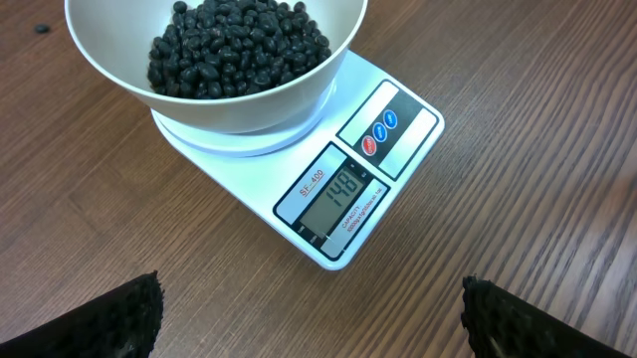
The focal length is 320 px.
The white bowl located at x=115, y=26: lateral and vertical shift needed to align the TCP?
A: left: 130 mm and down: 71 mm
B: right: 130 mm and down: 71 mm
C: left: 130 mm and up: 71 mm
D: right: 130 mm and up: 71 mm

C

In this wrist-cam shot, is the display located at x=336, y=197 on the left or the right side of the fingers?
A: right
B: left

A

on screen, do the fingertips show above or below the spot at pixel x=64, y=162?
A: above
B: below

B

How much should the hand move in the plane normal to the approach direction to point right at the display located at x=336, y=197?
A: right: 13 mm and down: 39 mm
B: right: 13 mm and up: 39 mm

A

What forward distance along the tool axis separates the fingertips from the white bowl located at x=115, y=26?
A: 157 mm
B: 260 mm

A

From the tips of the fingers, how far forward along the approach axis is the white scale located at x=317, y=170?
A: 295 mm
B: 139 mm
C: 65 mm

B

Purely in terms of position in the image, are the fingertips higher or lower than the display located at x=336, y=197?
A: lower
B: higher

A

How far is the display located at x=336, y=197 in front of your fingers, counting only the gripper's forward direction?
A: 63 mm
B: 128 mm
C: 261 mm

B

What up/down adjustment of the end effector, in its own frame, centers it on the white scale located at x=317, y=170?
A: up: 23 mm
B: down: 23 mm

B

